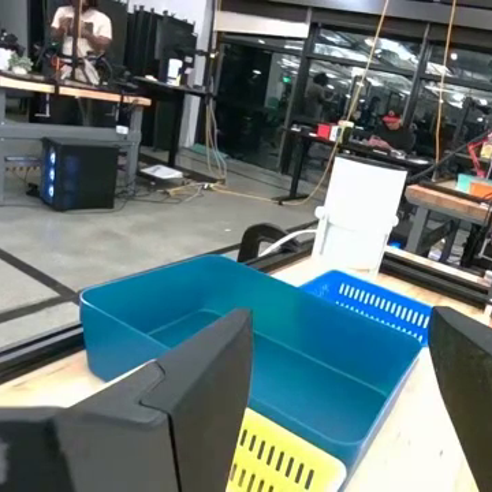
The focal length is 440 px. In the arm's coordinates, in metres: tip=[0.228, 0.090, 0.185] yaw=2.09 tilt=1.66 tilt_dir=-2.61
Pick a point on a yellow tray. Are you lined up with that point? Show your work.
Yellow tray: pixel (279, 465)
Going straight down, the gripper lands: below the picture
Offset right in the picture ~ 0.009 m
Offset up in the picture ~ 0.127 m
Picture right, in the arm's axes = (cos(yaw), sin(yaw)) = (cos(2.09), sin(2.09)) = (-0.496, 0.868)
Picture up, in the arm's axes = (-sin(yaw), cos(yaw)) = (-0.868, -0.496)
Move = offset right * picture right + offset up * picture up = 0.009 * (-0.496, 0.868) + 0.127 * (-0.868, -0.496) = (-0.115, -0.055) m
New position = tip + move = (0.228, 0.090) + (-0.115, -0.055) = (0.113, 0.035) m
Length of the move = sqrt((-0.115)**2 + (-0.055)**2) = 0.127 m
Lined up (within 0.02 m)? 0.127 >= 0.02, so no
